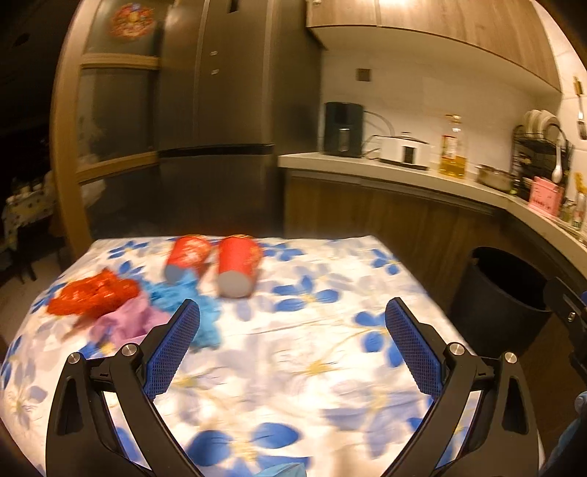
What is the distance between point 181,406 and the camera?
15.0 cm

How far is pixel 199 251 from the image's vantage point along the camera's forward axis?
1.113 feet

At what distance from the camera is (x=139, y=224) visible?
1161 mm

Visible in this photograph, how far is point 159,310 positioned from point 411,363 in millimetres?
256

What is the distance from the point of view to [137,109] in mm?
920

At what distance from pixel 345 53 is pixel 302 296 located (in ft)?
4.849

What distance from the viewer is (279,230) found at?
1.041 meters

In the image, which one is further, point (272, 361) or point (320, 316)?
point (320, 316)

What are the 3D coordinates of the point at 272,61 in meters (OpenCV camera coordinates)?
(-0.075, -0.680, 0.667)

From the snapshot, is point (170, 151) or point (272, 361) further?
point (170, 151)

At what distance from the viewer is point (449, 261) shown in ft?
2.564

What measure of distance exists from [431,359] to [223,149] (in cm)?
95.6

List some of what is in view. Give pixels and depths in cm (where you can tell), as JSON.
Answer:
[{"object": "flowered tablecloth", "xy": [294, 352], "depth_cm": 23.0}, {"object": "crumpled red wrapper", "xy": [94, 295]}]

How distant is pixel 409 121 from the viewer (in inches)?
42.14

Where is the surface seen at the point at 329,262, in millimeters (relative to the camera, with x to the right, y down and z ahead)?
(74, 45, 446)

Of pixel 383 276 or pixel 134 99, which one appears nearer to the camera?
pixel 383 276

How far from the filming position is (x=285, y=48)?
2.326ft

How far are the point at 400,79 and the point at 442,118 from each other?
341 millimetres
